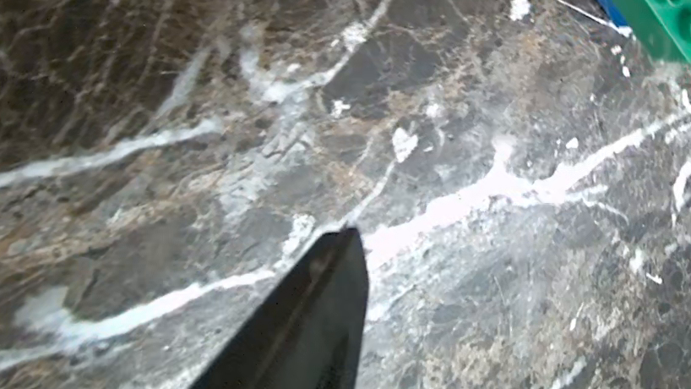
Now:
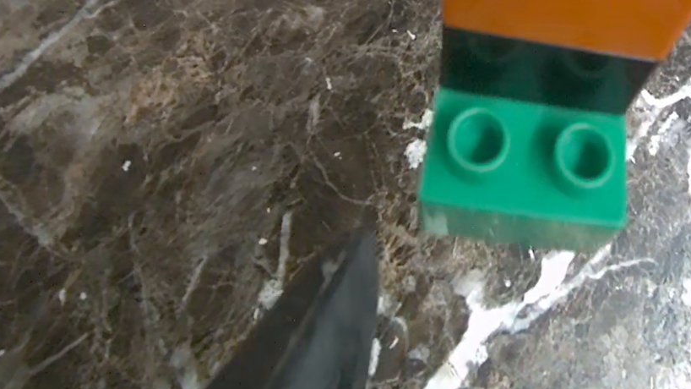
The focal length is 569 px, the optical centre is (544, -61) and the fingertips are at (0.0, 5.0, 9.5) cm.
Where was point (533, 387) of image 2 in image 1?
[506, 255]
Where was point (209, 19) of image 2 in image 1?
out of view
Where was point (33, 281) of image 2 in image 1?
out of view
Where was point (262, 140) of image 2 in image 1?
out of view
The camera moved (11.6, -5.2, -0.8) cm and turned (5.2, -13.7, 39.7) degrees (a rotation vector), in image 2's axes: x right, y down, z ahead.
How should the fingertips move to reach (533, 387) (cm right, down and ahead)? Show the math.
Same point in image 1: (506, 255)
Lens distortion: small
With the camera's turn undone = (506, 255) rotated by (-5.2, 13.7, -39.7) degrees = (891, 240)
Shift in x = 891 - 533 = 358 px
Pixels from centre = 891 - 544 = 347 px
Depth = (focal length × move right - pixels from centre × move ahead) / shift = (569 × 11.6 - 347 × (-0.8)) / 358 = (6600.4 - (-277.6)) / 358 = 6878 / 358 = 19.2 cm
Right of the camera ≈ -0.4 cm
Down from the camera ≈ 14.2 cm
Offset = (right, down, depth) - fingertips = (-0.4, 14.2, 19.2) - (0.0, 5.0, 9.5) = (-0.4, 9.2, 9.7) cm
Between the fingers? no
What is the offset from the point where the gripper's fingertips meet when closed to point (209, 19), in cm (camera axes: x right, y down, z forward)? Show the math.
Same point in image 1: out of view, so can't triangulate
Depth by eye ≈ 23.5 cm
Right of the camera ≈ -13.8 cm
Down from the camera ≈ 3.1 cm
Offset = (right, down, depth) - fingertips = (-13.8, 3.1, 23.5) - (0.0, 5.0, 9.5) = (-13.8, -1.9, 14.0) cm
Between the fingers? no
